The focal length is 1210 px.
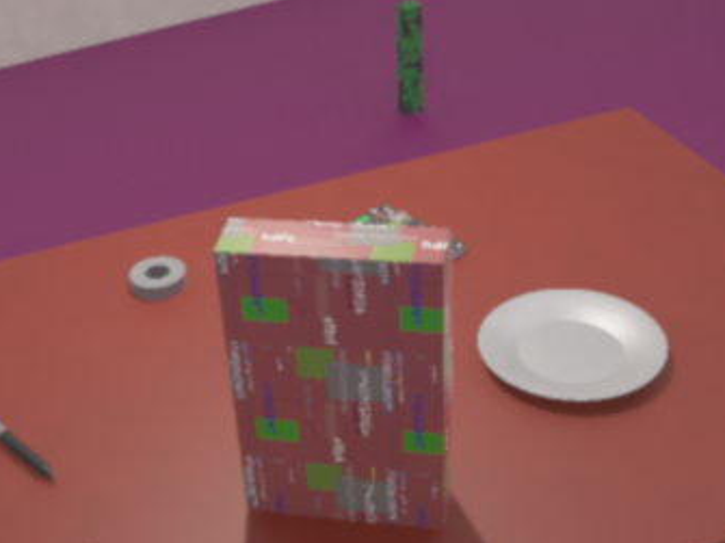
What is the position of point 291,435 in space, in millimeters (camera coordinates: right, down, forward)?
(-64, 147, 1076)

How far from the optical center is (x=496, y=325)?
1.345 meters

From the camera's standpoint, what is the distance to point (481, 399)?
1262 mm

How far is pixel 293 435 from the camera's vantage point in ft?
3.528

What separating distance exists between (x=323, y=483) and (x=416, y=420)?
0.121m

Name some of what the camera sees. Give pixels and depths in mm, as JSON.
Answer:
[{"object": "plate", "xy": [572, 345], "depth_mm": 1326}]

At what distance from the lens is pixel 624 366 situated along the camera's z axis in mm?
1288

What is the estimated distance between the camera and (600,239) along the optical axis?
1.508m

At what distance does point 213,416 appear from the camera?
4.116 ft

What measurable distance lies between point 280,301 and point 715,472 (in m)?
0.462

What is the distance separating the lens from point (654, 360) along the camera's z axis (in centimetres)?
128.2

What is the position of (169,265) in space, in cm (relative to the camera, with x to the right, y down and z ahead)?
(-23.5, -0.8, 146.6)

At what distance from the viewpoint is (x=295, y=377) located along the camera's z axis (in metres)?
1.037
